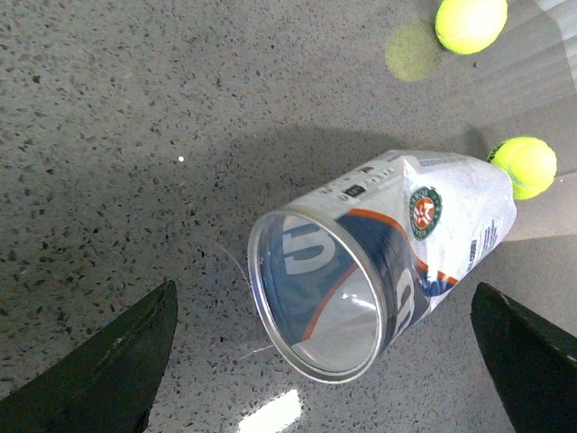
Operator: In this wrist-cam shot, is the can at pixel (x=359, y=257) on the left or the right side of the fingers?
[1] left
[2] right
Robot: [2] right
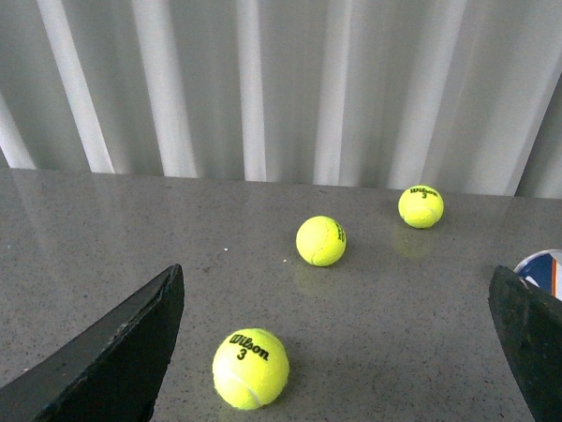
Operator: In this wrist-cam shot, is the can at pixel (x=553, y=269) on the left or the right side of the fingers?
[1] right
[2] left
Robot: [1] right
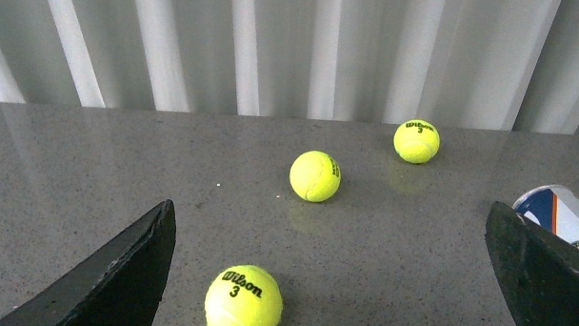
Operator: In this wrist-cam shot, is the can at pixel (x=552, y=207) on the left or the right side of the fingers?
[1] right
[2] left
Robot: [1] right
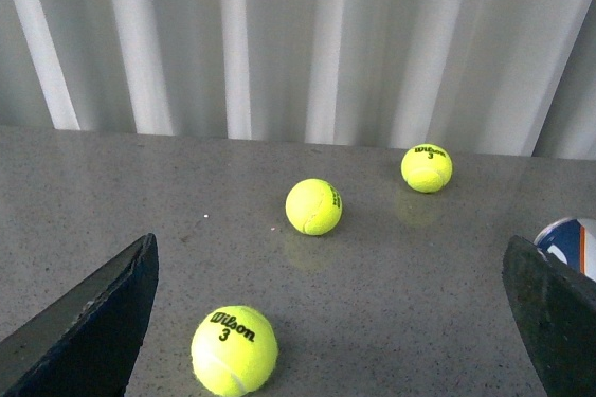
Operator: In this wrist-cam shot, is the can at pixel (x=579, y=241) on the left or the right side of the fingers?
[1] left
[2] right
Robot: [2] right
